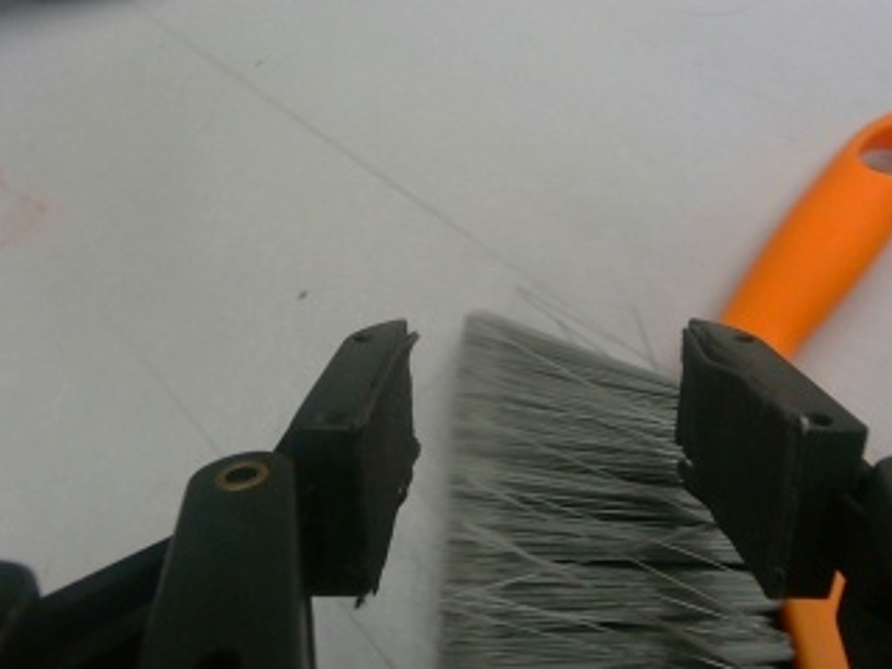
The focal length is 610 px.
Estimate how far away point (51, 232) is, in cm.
20.4
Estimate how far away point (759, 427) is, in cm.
7.5
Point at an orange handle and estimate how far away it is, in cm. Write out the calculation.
Pixel: (834, 229)
Opposite edges: (800, 198), (877, 253)
Span in pixels = √((877 − 800)² + (253 − 198)²) = 95 px
Actual span ≈ 2.6 cm
Distance = focal length × actual span / span in pixels = 610 × 2.6 / 95 = 16.7 cm
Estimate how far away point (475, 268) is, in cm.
18.0
